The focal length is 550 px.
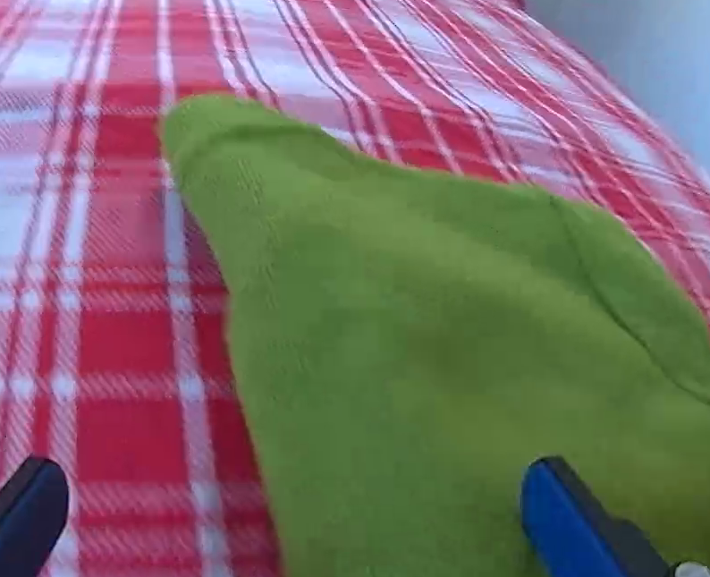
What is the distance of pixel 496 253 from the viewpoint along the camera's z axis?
0.198m

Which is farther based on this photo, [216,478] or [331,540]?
[216,478]

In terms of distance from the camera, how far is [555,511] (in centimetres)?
9.9

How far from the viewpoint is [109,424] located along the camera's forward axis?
148 mm

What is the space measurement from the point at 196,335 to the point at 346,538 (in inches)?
3.79

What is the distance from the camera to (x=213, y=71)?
32.6 centimetres

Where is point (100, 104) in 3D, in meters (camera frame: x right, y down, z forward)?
(-0.132, -0.099, 0.255)

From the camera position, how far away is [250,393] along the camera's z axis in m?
0.143

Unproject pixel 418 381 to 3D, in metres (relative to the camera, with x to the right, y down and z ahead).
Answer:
(0.016, 0.024, 0.138)

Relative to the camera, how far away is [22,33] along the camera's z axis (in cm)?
30.9

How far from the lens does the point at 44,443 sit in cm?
13.6

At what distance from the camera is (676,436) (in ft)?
0.503

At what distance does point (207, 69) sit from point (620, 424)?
0.309 m

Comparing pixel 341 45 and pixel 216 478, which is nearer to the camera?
pixel 216 478

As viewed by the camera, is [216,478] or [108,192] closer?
[216,478]

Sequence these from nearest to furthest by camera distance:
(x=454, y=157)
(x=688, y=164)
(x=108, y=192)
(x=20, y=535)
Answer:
(x=20, y=535) → (x=108, y=192) → (x=454, y=157) → (x=688, y=164)

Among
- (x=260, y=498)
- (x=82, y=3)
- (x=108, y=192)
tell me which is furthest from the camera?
(x=82, y=3)

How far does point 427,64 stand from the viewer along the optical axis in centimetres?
45.5

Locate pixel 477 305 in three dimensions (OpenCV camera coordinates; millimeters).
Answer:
(38, 5, 164)

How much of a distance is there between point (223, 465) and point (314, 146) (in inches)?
5.06

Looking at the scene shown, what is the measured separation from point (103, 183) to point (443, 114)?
238 mm

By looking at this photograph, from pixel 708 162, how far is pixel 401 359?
1599 millimetres

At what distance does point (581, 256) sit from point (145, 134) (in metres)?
0.213
